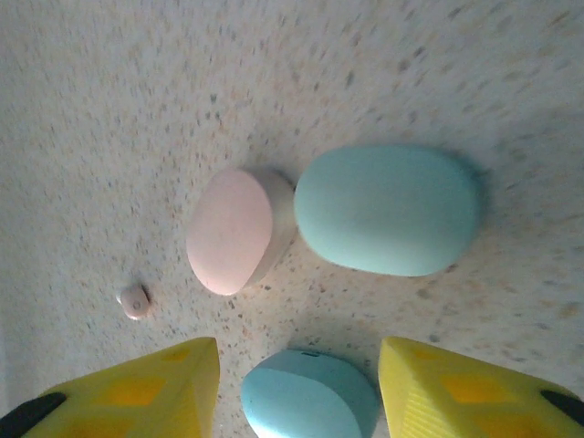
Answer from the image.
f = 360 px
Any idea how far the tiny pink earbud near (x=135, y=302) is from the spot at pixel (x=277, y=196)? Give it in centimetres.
13.9 cm
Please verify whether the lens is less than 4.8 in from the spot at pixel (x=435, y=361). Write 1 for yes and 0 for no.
1
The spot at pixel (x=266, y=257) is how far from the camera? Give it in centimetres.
14.5 cm
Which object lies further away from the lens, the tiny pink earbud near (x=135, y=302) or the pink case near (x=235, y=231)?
The tiny pink earbud
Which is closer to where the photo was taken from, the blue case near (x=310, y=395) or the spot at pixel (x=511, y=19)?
The spot at pixel (x=511, y=19)
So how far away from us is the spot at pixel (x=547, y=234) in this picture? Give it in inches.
4.3 in
